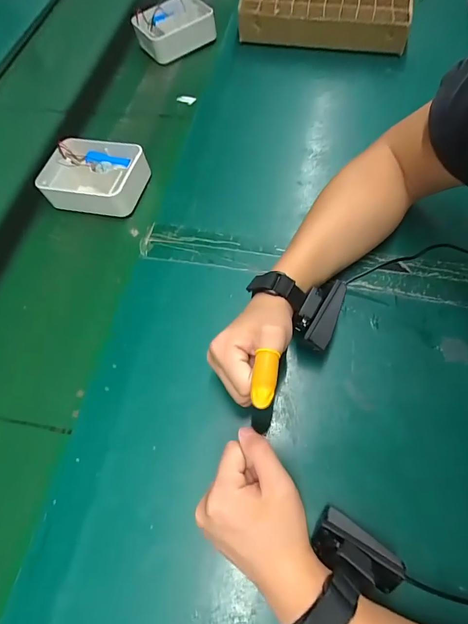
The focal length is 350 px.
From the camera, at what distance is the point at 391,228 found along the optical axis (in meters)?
0.395

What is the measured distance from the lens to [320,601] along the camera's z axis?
0.730 ft

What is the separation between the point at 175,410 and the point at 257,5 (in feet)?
2.201

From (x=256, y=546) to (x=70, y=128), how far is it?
67.3 centimetres

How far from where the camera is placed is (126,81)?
2.115 ft

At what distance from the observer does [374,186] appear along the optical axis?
0.366 metres

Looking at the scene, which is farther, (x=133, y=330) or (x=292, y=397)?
(x=133, y=330)

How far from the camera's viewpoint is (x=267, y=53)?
0.634m

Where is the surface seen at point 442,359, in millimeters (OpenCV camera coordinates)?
(228, 54, 356)

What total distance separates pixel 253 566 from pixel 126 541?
0.125m

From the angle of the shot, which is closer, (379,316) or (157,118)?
(379,316)

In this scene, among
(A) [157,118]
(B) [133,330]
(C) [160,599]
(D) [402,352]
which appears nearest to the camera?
(C) [160,599]

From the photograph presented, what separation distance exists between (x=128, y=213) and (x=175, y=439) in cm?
31.2

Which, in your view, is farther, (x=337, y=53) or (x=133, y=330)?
(x=337, y=53)

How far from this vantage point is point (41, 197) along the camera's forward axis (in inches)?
19.88

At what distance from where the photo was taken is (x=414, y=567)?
0.903 ft

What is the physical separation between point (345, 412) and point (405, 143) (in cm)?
29.0

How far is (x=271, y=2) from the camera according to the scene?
618 mm

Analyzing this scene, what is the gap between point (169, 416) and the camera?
0.355m

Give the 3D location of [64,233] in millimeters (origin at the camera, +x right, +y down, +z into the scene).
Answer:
(-229, -104, 502)

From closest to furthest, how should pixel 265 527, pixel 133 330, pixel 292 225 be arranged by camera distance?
pixel 265 527 < pixel 133 330 < pixel 292 225

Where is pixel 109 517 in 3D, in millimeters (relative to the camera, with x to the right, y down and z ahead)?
(-112, 189, 312)

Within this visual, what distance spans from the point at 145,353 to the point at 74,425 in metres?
0.103
